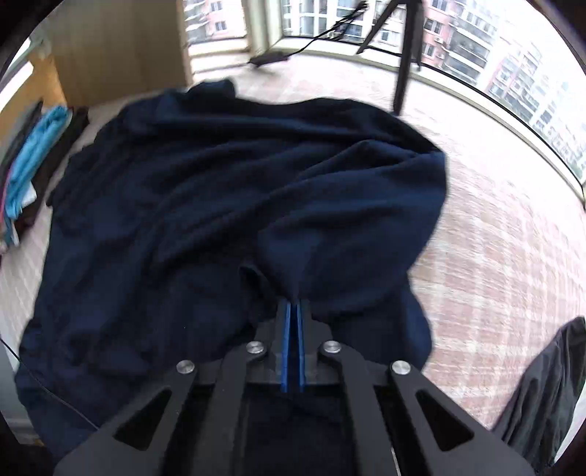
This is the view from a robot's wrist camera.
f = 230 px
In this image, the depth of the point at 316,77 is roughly 304 millimeters.
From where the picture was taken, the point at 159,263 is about 163 millimeters away.
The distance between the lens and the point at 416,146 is 190 millimeters.
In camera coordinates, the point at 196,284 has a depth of 158 millimeters.
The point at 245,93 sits 291 millimeters from the camera.
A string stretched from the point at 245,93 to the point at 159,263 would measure 281 millimeters.
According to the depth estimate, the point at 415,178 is 166 millimeters from the camera.
